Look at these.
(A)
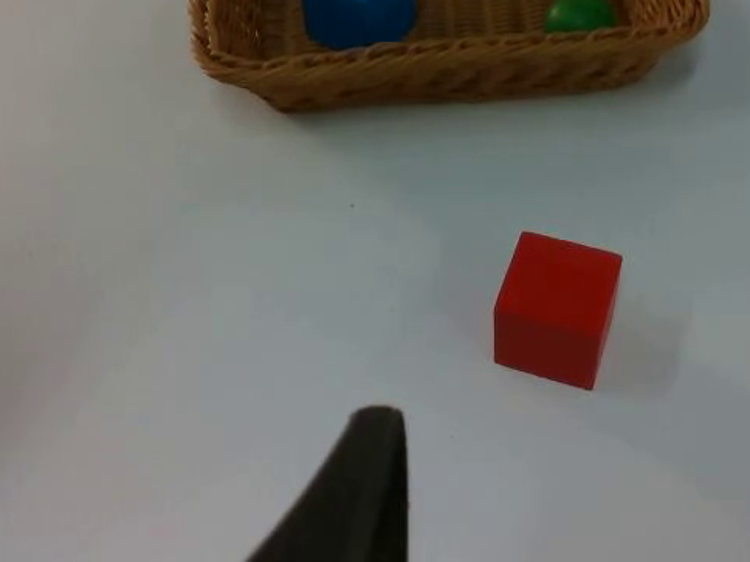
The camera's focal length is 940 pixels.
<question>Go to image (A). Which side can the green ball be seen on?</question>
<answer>right</answer>
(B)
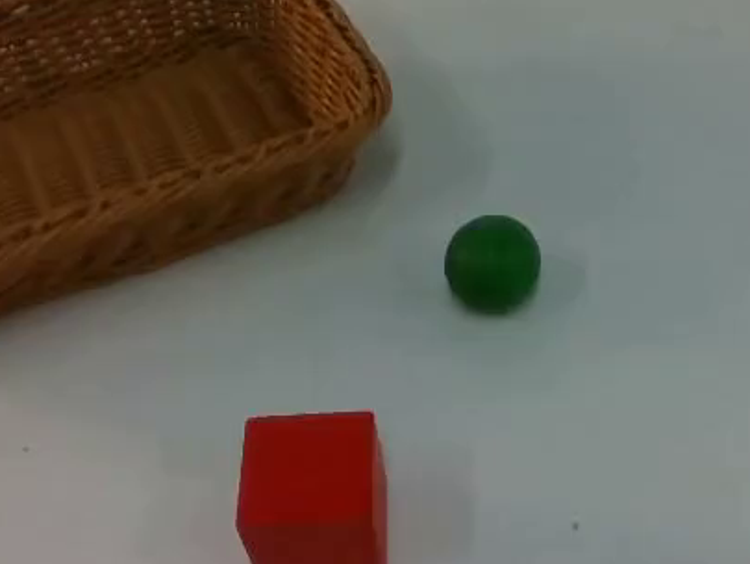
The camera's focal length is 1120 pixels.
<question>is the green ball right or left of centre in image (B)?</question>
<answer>right</answer>
